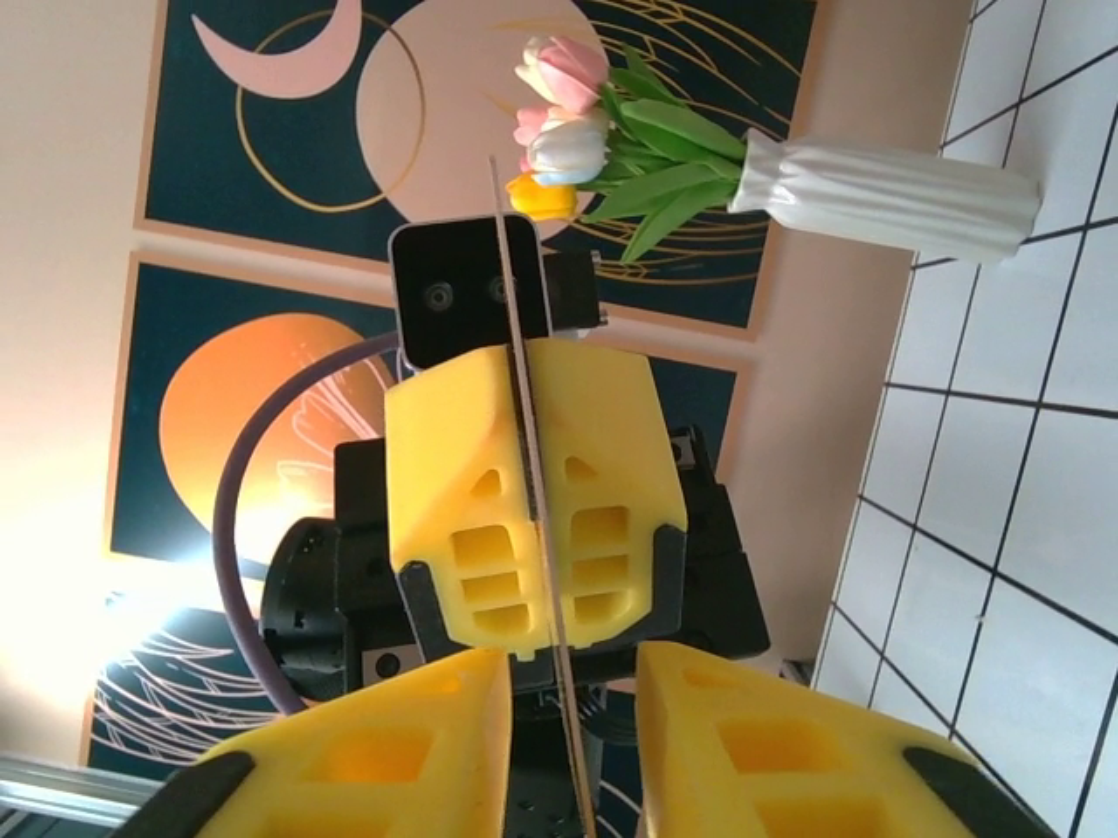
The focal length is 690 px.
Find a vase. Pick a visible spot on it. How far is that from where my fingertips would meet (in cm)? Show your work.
Where the fingertips would meet: at (573, 680), depth ≈ 9.3 cm
Vase: at (930, 205), depth ≈ 42.1 cm
Ahead = object depth − fingertip depth = 42.1 − 9.3 = 32.8 cm
Right of the fingertips ≈ 22.7 cm
Down from the fingertips ≈ -17.1 cm
Straight-line distance = √(ahead² + right² + down²) = √(32.8² + 22.7² + (-17.1)²) = 43.4 cm
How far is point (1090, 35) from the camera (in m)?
0.403
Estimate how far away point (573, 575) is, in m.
0.119
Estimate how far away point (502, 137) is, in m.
0.661
